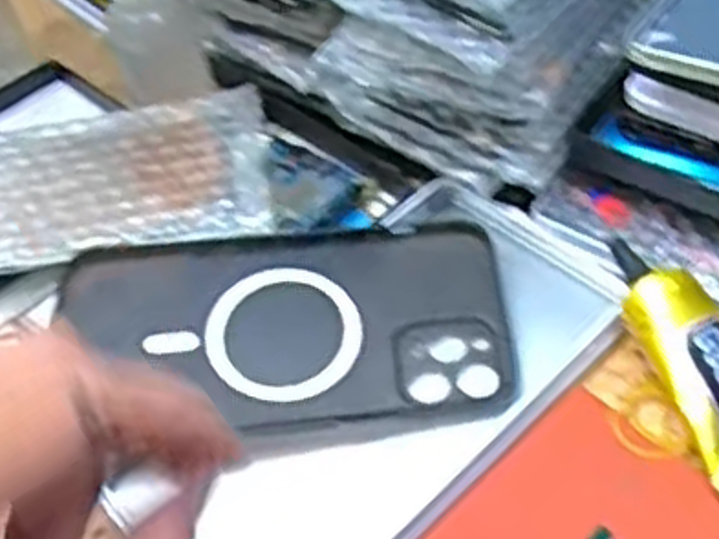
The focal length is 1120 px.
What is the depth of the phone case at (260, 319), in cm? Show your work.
Edges: (58, 314), (499, 280)
Real span ≈ 16.2 cm
Span in pixels = √((499 − 58)² + (314 − 280)²) = 442 px
Depth = focal length × real span / span in pixels = 1120 × 16.2 / 442 = 41.0 cm
